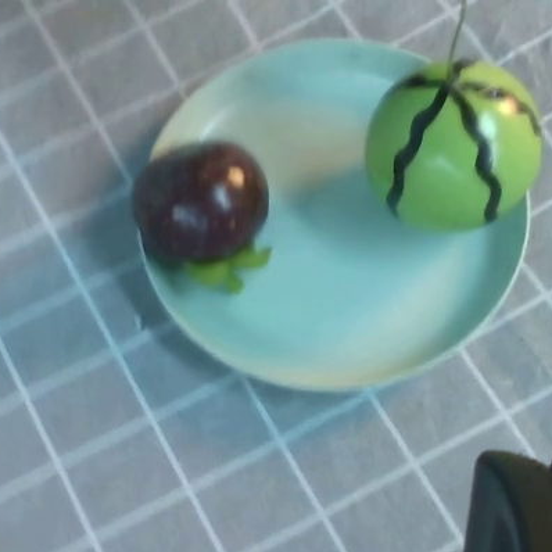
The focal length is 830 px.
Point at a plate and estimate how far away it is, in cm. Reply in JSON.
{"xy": [364, 298], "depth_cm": 43.0}
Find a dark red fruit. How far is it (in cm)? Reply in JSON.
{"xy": [200, 200], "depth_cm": 41.4}
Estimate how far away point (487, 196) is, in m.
0.393
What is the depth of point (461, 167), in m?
0.382
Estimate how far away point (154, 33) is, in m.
0.499
